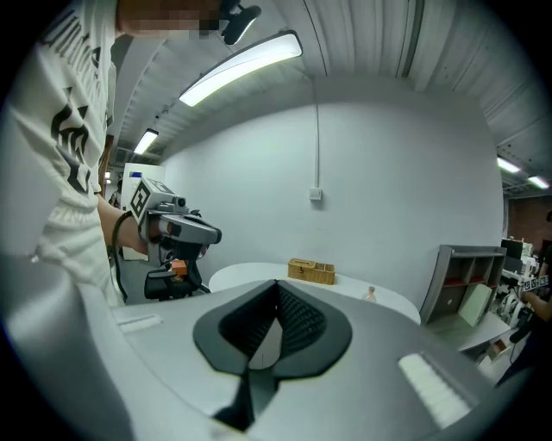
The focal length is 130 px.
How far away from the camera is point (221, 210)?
143.1 centimetres

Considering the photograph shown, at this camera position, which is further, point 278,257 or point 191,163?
point 191,163

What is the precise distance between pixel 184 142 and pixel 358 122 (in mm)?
2682

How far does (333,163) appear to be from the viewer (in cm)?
92.9

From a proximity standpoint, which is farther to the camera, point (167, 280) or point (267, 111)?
point (267, 111)

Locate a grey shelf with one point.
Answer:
(470, 288)

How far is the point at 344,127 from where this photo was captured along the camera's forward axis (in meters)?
0.876

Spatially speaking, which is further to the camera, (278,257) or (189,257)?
(278,257)

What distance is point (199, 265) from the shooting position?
164.3cm

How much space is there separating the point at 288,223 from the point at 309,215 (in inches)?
7.34

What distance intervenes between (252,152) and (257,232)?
827 mm

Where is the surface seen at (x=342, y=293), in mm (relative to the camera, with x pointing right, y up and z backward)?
(388, -443, -660)

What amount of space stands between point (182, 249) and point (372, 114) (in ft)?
4.782

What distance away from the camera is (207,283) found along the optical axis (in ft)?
5.201

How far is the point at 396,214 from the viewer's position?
0.747 metres

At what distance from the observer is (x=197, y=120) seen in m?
1.695

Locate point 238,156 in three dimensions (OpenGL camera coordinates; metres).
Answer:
(-0.423, 0.682, -1.323)

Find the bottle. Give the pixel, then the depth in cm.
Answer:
(372,295), 50.6 cm

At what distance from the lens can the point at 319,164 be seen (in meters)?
0.974
